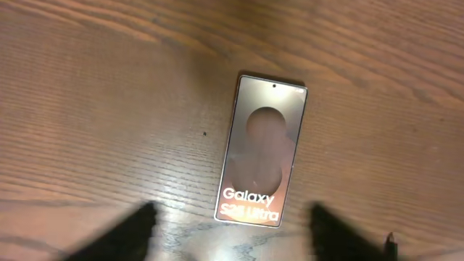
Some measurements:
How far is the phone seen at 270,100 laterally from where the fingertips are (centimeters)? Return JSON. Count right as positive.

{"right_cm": 3.9}

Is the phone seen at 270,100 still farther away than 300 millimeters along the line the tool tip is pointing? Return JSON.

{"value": false}

